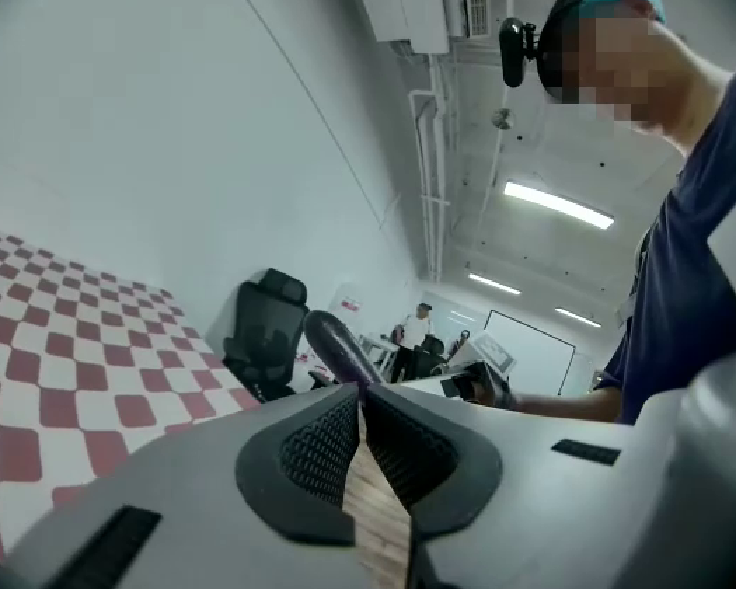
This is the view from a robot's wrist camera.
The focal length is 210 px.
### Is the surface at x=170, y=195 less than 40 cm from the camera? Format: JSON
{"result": false}

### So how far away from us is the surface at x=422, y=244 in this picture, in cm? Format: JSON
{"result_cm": 361.7}

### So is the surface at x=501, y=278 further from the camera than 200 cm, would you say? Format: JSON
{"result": true}

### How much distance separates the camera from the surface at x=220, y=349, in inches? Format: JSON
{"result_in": 42.9}

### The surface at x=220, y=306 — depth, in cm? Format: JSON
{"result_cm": 104.1}

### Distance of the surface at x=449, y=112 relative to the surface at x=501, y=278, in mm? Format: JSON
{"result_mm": 3521}

